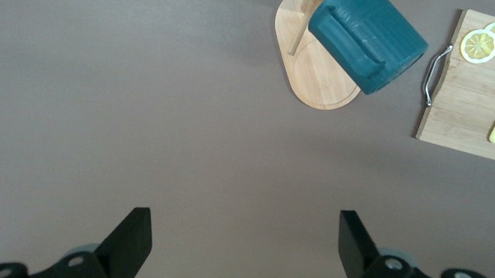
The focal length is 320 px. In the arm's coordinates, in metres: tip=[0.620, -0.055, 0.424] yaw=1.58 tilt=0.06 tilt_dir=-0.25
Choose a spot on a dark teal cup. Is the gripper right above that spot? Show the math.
Dark teal cup: pixel (359, 26)
Going straight down, the gripper lands at: (264, 107)
Gap right in the picture: about 0.095 m
Gap up in the picture: about 0.115 m
Picture right, in the arm's axes = (cos(yaw), sin(yaw)) = (cos(1.58), sin(1.58)) = (-0.009, 1.000)
Picture up, in the arm's axes = (-sin(yaw), cos(yaw)) = (-1.000, -0.009)
Move = gap right * picture right + gap up * picture up = 0.095 * (-0.009, 1.000) + 0.115 * (-1.000, -0.009) = (-0.116, 0.094) m
New position = tip + move = (0.620, -0.055) + (-0.116, 0.094) = (0.504, 0.039) m
Distance to move = sqrt((-0.116)^2 + 0.094^2) = 0.149 m
Lined up (within 0.02 m)? 0.149 >= 0.02, so no
